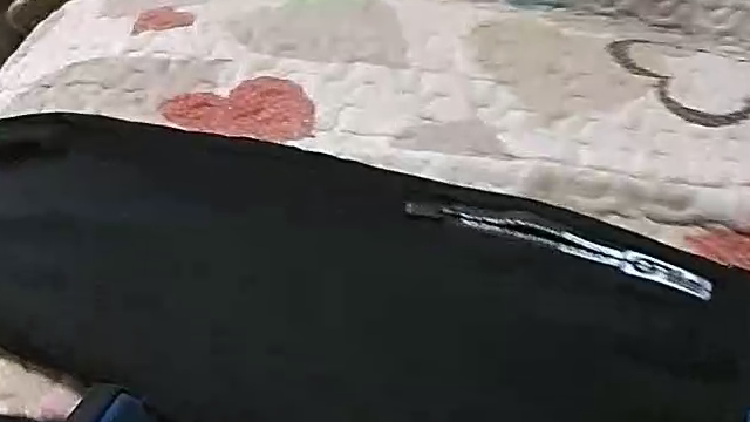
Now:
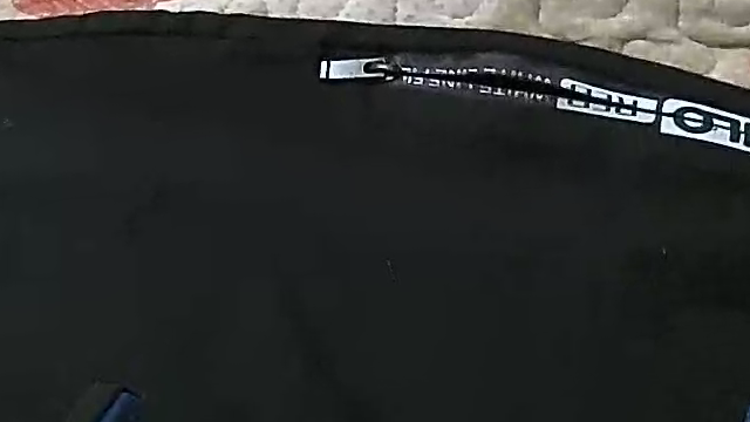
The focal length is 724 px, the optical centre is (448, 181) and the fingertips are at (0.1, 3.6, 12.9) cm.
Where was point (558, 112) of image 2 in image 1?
[558, 254]
